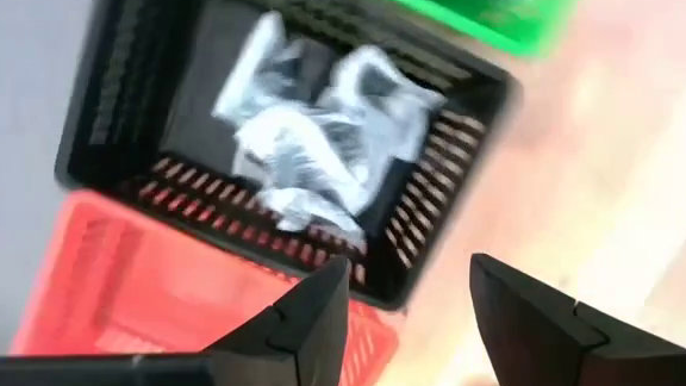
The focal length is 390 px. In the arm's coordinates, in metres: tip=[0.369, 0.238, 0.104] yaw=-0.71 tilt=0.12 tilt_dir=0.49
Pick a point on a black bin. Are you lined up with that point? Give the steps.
Black bin: pixel (147, 148)
Where the gripper would land: (382, 191)
Offset right in the picture ≈ -0.116 m
Offset up in the picture ≈ 0.026 m
Picture right, in the arm's axes = (cos(yaw), sin(yaw)) = (cos(-0.71), sin(-0.71)) = (0.758, -0.652)
Picture up, in the arm's axes = (-sin(yaw), cos(yaw)) = (0.652, 0.758)
Move = offset right * picture right + offset up * picture up = -0.116 * (0.758, -0.652) + 0.026 * (0.652, 0.758) = (-0.071, 0.095) m
Target = tip + move = (0.369, 0.238) + (-0.071, 0.095) = (0.298, 0.333) m
Length of the move = sqrt((-0.071)^2 + 0.095^2) = 0.119 m
Lined up (within 0.02 m)? 0.119 >= 0.02, so no
